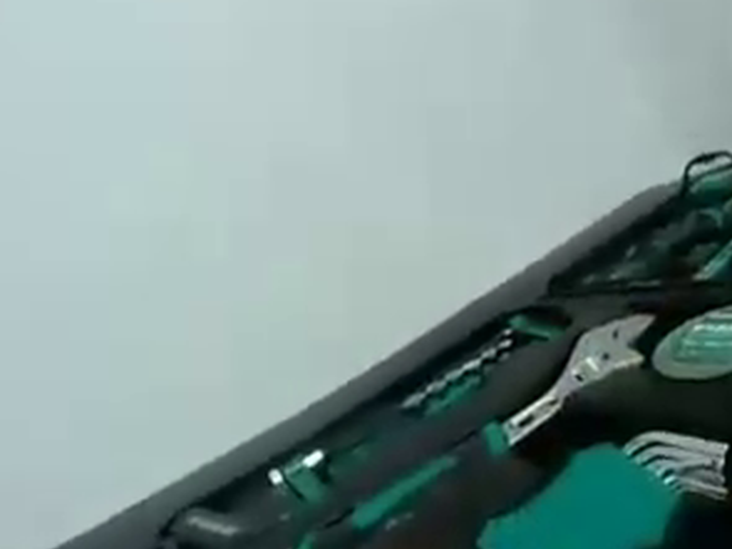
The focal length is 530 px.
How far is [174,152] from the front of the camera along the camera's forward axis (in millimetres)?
528

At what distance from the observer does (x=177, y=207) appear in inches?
20.64

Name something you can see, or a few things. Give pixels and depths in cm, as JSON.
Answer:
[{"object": "wrench", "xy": [584, 378], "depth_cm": 19.8}, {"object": "toolbox", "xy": [547, 490], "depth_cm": 14.1}, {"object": "round green tape measure", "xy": [720, 341], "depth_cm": 15.9}, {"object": "pale wall", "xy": [299, 68], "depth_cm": 57.4}]

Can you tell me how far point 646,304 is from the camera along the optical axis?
23.4cm

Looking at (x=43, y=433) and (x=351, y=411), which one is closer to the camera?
(x=351, y=411)

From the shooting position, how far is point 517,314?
0.336 metres

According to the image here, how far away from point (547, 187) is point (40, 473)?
0.700 metres

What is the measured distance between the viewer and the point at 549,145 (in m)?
0.667

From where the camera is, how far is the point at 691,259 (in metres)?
0.266

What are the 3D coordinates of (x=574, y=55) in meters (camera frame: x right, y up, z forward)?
(0.309, 0.335, 0.699)

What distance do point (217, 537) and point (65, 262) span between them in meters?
0.387

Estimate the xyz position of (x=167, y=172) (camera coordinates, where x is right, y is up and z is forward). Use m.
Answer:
(-0.209, 0.112, 0.524)

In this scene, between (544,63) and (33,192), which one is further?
(544,63)

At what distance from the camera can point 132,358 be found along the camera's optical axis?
49.9cm

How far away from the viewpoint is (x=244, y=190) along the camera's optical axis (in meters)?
0.546

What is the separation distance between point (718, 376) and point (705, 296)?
7.4cm

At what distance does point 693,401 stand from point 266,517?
18.4 cm

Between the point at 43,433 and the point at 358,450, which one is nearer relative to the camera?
the point at 358,450
